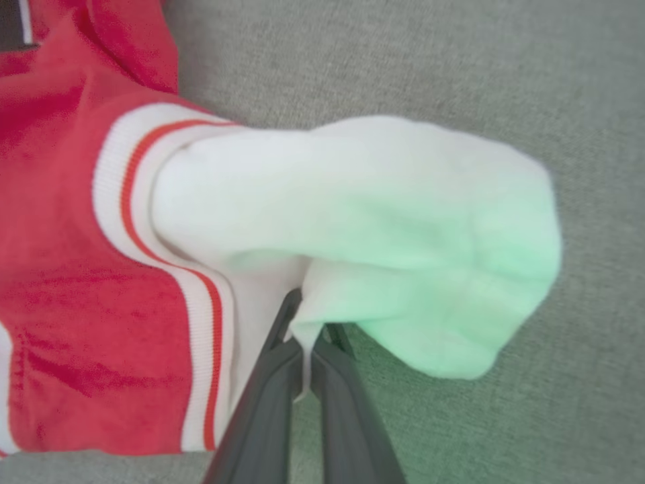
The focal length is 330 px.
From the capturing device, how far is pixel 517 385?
115mm

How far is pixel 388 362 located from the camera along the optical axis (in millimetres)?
116

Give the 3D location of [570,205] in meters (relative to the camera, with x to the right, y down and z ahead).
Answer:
(0.089, -0.013, 0.124)

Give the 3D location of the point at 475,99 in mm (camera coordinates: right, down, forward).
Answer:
(59, -55, 131)

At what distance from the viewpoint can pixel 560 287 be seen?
119mm

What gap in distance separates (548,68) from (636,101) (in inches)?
1.43

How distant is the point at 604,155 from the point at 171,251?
0.511 ft

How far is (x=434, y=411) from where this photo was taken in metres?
0.114

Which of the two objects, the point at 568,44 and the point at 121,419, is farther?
the point at 568,44

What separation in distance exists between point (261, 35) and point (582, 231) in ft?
0.474

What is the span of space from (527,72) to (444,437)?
0.140 meters

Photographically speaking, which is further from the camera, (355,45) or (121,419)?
(355,45)

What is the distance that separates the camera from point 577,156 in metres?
0.127

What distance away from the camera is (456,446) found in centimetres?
11.3

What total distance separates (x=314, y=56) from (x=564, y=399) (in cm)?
15.5

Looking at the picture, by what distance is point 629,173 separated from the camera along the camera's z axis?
0.415 ft

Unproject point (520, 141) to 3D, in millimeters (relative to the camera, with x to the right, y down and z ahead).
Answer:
(74, -38, 128)

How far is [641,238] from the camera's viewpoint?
0.401ft

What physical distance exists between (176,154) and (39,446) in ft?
0.361

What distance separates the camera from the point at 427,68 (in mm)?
133
